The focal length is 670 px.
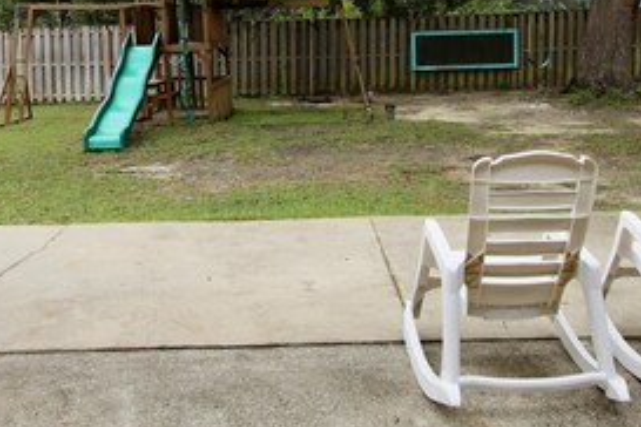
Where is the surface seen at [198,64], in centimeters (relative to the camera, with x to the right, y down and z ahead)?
(-259, -317, 1377)

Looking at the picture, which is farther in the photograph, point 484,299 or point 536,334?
point 536,334

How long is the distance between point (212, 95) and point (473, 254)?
9.25m

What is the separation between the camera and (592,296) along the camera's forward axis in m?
2.73

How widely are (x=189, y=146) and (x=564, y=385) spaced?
7.00 metres

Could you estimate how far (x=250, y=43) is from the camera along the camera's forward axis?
15.1 meters

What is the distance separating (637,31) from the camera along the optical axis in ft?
49.7

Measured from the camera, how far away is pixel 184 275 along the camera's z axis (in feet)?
12.9

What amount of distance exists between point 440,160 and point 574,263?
5019 millimetres

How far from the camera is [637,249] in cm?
289

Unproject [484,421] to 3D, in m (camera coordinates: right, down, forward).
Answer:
(0.59, 0.73, 2.57)

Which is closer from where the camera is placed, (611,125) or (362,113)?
(611,125)

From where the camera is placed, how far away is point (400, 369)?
9.56 ft

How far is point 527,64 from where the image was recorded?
50.2 ft

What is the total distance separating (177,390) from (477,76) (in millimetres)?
13901

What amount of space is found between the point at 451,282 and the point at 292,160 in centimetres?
531

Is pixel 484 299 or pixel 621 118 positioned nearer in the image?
pixel 484 299

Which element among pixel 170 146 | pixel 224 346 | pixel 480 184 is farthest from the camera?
pixel 170 146

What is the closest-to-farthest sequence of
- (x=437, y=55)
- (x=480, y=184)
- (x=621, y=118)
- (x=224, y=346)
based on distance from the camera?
(x=480, y=184) → (x=224, y=346) → (x=621, y=118) → (x=437, y=55)

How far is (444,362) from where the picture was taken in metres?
2.64

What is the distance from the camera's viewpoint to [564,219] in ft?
8.31

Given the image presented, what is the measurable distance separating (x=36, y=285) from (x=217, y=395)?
5.42 ft

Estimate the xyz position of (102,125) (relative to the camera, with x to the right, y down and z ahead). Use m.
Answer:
(-3.10, -1.27, 9.33)
